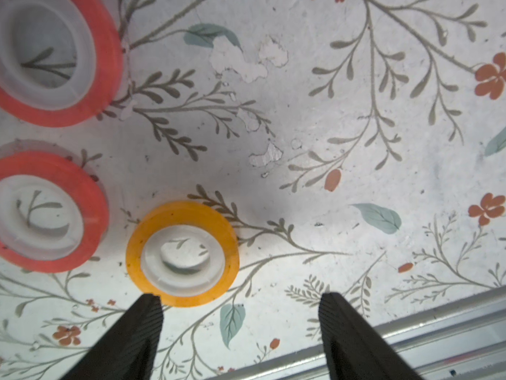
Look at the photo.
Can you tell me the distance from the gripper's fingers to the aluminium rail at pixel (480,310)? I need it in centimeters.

about 16.1 cm

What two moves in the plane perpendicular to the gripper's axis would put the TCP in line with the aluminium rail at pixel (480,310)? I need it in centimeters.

right by 14.7 cm; down by 5.5 cm

